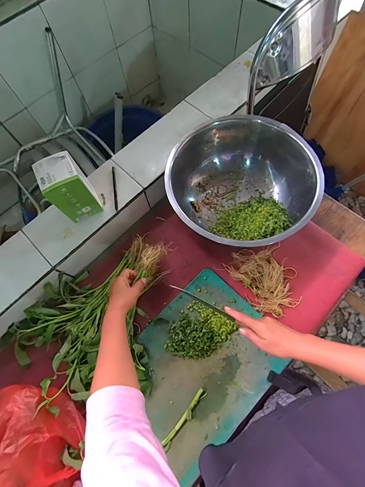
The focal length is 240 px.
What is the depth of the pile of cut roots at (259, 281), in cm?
62.8
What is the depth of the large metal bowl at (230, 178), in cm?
64.6
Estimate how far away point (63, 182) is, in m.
0.513
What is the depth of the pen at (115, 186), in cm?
64.0
